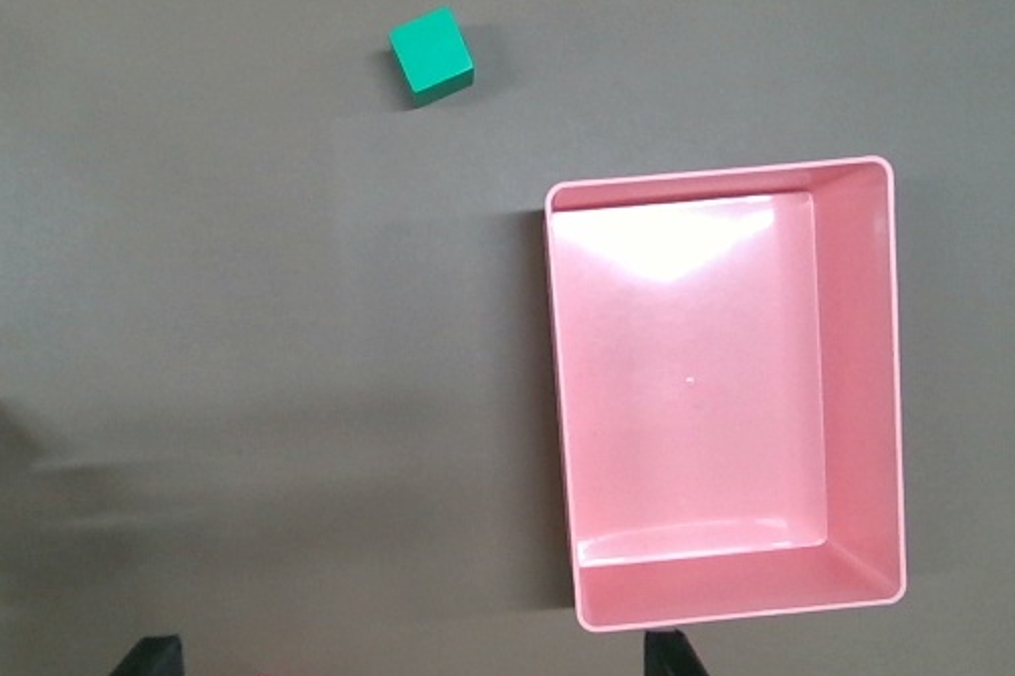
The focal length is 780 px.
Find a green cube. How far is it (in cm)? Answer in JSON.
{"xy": [428, 45], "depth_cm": 57.1}
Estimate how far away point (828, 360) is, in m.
0.637
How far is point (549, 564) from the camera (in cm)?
66.1
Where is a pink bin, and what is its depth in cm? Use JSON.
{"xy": [725, 301], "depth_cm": 63.9}
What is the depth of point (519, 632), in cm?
66.7
